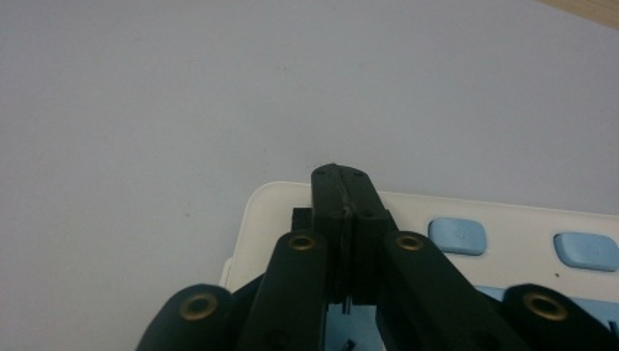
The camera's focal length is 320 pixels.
I want to know how far point 610,234 is from the camera. I need it in m. Format: JSON
Answer:
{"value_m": 0.107}
what depth is point 387,116 at
I need it in m. Format: JSON
Answer:
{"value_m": 0.175}
Which is closer to the camera if you compare point 444,32 and point 35,303? Format: JSON
Answer:
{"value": "point 35,303"}
Which has the larger distance to the camera, point 495,101 or point 156,246? Format: JSON
Answer:
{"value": "point 495,101"}
What distance separates point 453,164 from the camera? I need it in m. Format: JSON
Answer:
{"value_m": 0.158}
How much is the distance from point 610,234 to point 156,246? I need it in m. Format: JSON
Answer:
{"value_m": 0.170}
